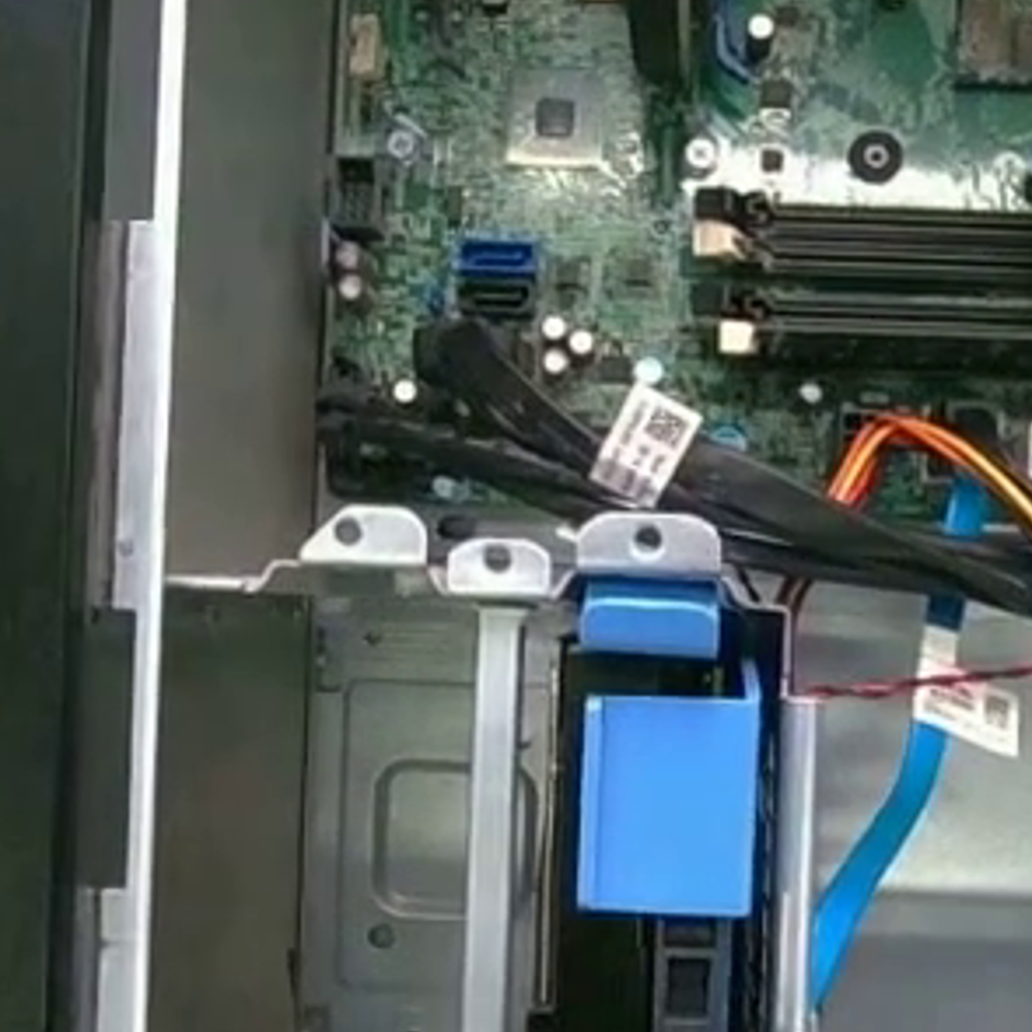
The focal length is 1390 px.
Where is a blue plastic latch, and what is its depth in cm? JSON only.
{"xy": [669, 760], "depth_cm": 16.6}
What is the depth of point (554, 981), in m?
0.173
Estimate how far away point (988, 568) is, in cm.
25.1
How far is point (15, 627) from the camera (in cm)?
15.2
